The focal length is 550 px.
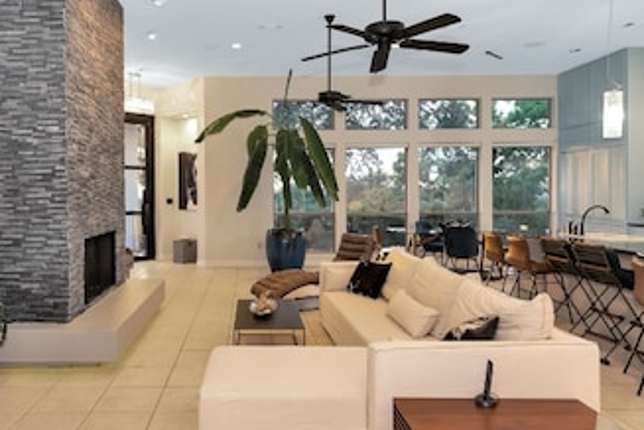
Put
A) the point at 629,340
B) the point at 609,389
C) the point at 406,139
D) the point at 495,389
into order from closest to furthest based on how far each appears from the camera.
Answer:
the point at 495,389 < the point at 609,389 < the point at 629,340 < the point at 406,139

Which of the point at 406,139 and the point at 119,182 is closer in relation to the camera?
the point at 119,182

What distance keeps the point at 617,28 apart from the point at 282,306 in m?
6.09

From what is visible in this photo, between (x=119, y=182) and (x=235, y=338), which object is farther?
(x=119, y=182)

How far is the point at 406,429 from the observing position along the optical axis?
102 inches

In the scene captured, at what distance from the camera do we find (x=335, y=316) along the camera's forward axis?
4881mm

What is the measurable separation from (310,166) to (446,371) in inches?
217

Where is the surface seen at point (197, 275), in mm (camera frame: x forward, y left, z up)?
(9024, 2121, -1009)

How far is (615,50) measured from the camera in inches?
356

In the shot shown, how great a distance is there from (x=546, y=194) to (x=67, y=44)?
889 cm

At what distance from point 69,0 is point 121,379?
3.15 m

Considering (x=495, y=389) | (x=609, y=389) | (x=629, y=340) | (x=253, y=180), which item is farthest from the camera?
(x=253, y=180)

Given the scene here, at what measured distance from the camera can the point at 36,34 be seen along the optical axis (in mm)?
4338

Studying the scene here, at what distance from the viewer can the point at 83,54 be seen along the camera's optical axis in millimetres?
4799

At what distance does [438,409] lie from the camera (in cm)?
267

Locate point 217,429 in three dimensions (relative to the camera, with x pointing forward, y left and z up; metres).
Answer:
(2.79, 0.55, -1.10)

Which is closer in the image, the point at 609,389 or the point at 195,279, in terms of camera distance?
the point at 609,389

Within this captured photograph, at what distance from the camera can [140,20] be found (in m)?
6.68

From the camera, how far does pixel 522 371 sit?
2875 millimetres

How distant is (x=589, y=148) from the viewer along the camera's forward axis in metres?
9.75

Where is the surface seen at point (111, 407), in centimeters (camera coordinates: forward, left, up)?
(349, 140, -127)

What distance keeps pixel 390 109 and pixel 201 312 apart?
575 centimetres

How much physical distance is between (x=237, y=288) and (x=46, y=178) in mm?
3840
